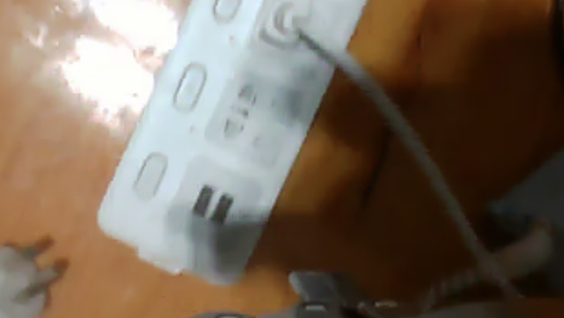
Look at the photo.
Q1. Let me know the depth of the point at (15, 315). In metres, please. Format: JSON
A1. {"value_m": 0.362}

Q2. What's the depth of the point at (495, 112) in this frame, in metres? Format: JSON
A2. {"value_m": 0.400}

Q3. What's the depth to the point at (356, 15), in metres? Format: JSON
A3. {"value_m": 0.358}

